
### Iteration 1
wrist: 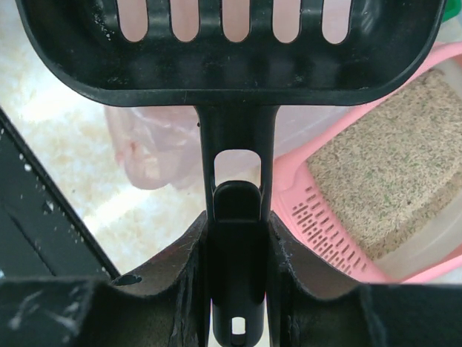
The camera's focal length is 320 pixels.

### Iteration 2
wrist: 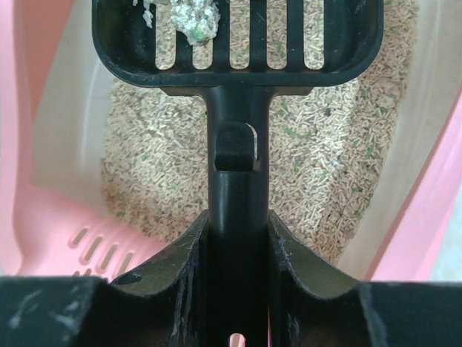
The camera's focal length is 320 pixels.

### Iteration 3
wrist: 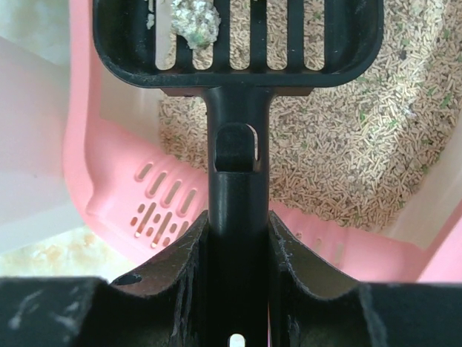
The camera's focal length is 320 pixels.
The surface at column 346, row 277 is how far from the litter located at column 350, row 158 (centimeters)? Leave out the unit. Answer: 18
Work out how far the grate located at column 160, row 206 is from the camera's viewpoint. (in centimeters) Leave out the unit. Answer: 21
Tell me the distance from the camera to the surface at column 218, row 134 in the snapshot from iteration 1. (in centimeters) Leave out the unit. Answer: 10
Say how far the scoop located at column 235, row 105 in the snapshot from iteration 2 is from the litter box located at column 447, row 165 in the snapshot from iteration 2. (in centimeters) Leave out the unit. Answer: 10
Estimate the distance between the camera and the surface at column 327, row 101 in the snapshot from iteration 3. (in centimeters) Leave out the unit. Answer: 24
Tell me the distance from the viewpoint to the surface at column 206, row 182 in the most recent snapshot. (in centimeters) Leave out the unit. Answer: 21
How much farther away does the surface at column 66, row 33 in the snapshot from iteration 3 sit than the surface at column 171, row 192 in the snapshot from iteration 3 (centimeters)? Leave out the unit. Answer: 12
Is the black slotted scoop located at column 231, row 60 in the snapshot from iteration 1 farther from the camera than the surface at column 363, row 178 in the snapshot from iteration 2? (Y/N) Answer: N.
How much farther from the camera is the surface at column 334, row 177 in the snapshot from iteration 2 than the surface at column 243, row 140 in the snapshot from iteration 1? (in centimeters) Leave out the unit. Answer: 15
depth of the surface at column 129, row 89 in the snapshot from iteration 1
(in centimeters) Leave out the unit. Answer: 8
